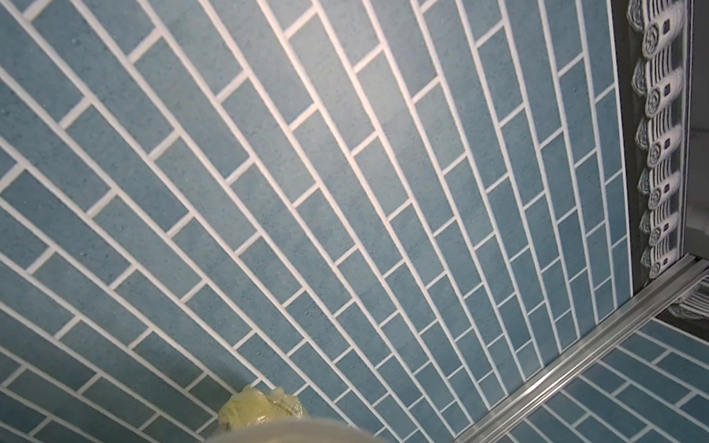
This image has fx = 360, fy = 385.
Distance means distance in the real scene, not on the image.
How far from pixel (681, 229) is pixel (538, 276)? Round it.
30 cm
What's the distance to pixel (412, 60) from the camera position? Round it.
42 cm
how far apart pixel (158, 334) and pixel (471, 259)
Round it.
44 cm
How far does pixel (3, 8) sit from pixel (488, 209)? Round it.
54 cm
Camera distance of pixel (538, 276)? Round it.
63 cm
